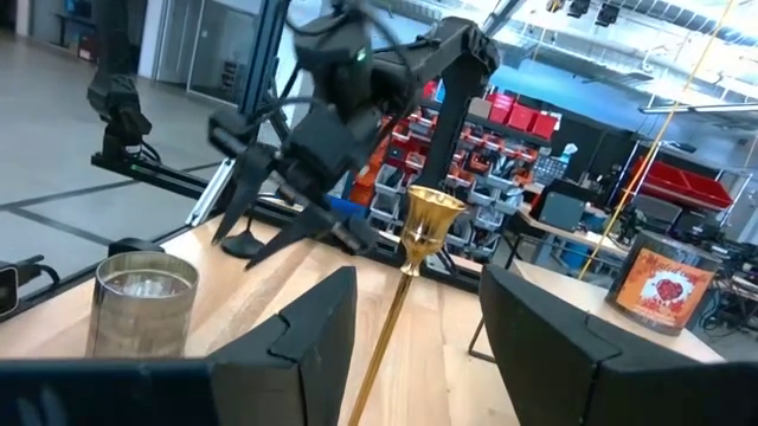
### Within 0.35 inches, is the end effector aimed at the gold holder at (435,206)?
no

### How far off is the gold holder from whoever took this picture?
roughly 7.8 inches

